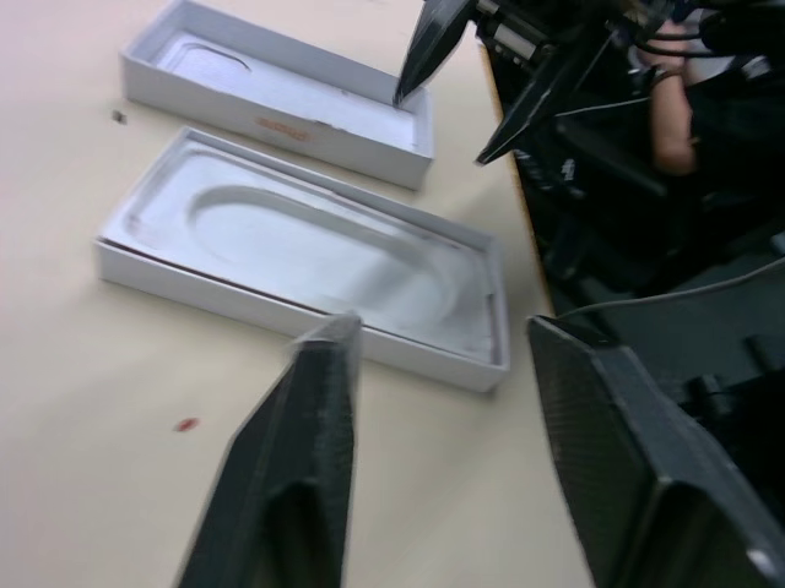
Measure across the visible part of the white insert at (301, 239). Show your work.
Physical size ≈ 18.0 cm
Edges: (139, 183), (495, 307)
Size in pixels = √((495 - 139)² + (307 - 183)²) = 377 px
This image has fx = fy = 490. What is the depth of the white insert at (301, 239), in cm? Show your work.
Distance = focal length · physical size / size in pixels = 490 · 18.0 / 377 = 23.4 cm
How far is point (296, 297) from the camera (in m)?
0.210
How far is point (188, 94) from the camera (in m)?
0.269
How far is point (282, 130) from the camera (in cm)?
28.4
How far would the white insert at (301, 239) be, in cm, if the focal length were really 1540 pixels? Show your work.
Distance = focal length · physical size / size in pixels = 1540 · 18.0 / 377 = 73.5 cm
